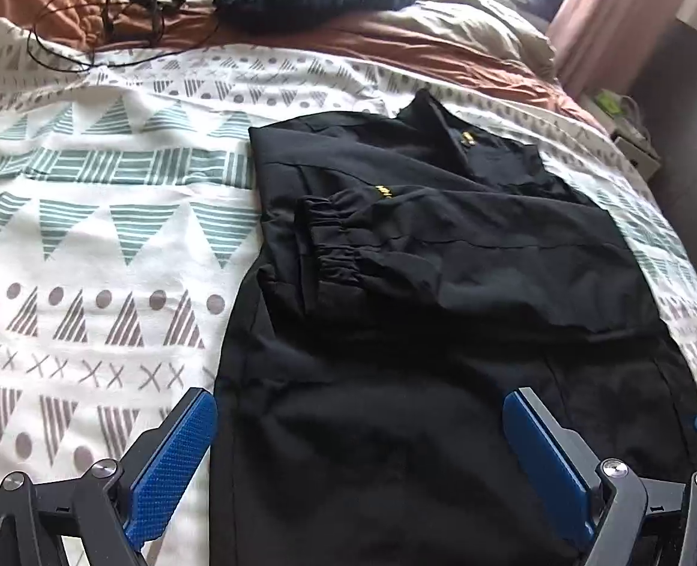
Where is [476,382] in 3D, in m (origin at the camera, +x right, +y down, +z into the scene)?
(0.093, 0.073, 0.251)

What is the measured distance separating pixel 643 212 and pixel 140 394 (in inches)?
35.05

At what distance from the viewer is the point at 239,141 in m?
0.36

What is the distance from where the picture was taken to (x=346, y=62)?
0.51m

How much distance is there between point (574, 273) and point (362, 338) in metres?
0.28

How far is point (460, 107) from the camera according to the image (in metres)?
0.56

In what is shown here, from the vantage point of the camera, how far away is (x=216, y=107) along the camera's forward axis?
1.288ft

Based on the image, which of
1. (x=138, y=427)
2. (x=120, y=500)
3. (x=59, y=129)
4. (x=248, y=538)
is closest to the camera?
(x=120, y=500)

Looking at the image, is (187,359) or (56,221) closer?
(187,359)

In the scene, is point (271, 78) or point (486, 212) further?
point (271, 78)

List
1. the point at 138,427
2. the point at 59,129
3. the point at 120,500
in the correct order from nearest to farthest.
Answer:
the point at 120,500 < the point at 138,427 < the point at 59,129

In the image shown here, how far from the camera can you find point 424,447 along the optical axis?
21.2 centimetres

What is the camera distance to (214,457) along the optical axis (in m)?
0.18

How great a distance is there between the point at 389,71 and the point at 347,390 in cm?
51.7

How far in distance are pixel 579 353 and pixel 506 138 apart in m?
0.38

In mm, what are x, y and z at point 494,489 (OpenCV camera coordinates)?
(96, 137, 201)

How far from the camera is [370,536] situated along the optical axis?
17.3 cm

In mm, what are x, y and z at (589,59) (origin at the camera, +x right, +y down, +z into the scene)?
(1011, -949, 1087)

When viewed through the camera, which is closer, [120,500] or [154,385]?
[120,500]

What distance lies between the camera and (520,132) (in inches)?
22.34

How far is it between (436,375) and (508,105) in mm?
587

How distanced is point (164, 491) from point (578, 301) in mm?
391

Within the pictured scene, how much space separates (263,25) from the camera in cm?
50.9
